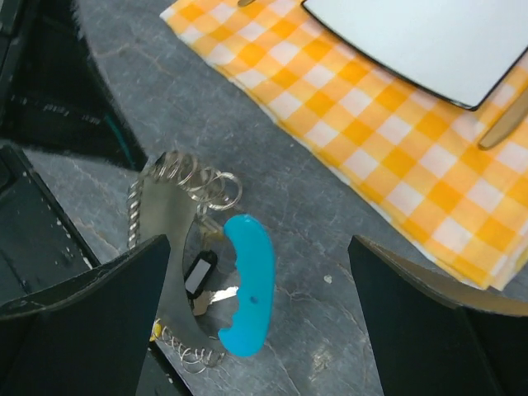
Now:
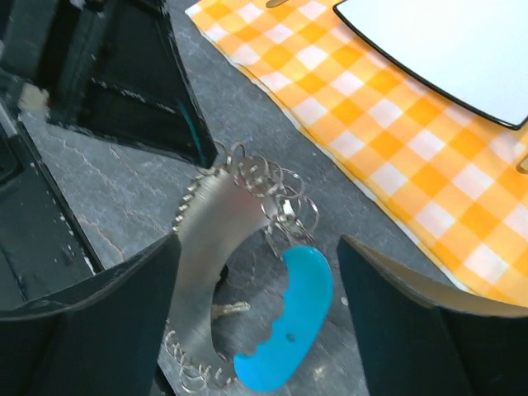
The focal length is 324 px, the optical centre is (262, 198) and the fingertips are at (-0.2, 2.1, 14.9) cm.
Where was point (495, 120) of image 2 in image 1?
[455, 103]
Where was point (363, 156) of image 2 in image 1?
[336, 144]
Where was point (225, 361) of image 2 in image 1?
[215, 340]
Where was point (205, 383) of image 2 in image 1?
[202, 364]
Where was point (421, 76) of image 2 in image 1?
[387, 64]
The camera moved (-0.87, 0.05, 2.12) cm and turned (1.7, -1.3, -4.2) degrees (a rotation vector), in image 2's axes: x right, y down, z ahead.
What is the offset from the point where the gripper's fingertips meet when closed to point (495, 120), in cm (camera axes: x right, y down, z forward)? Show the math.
In image 1: (455, 103)
Lens distortion: small
With the camera's turn undone = (455, 103) rotated by (-1.7, 1.3, 4.2) degrees = (470, 127)
Parallax in x = 470 - 495 = -25 px
Pixels from centre = 470 - 262 = 208 px
Depth = (focal length * move right - pixels from centre * move ahead) / parallax = (324 * (-0.87) - 208 * 2.12) / (-25) = (-281.88 - 440.96) / (-25) = -722.84 / (-25) = 28.9 cm
Right of the camera: about 21.1 cm
Down from the camera: about -7.1 cm
Offset = (right, down, depth) - fingertips = (21.1, -7.1, 28.9) - (-0.2, 2.1, 14.9) = (21.3, -9.2, 14.0) cm
Would the fingertips close on that exact spot? no
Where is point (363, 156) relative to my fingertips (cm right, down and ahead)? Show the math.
In image 1: (336, 144)
Lens distortion: small
With the camera's turn undone = (336, 144) rotated by (-1.7, 1.3, 4.2) degrees = (347, 159)
Parallax in x = 347 - 363 = -16 px
Pixels from centre = 347 - 262 = 85 px
Depth = (focal length * move right - pixels from centre * move ahead) / parallax = (324 * (-0.87) - 85 * 2.12) / (-16) = (-281.88 - 180.2) / (-16) = -462.08 / (-16) = 28.9 cm
Right of the camera = (x - centre x) * depth / focal length = (363 - 262) * 28.9 / 324 = 9.0 cm
Down from the camera = (y - centre y) * depth / focal length = (156 - 198) * 28.9 / 324 = -3.7 cm
Offset = (right, down, depth) - fingertips = (9.0, -3.7, 28.9) - (-0.2, 2.1, 14.9) = (9.2, -5.8, 14.0) cm
Would the fingertips close on that exact spot? no
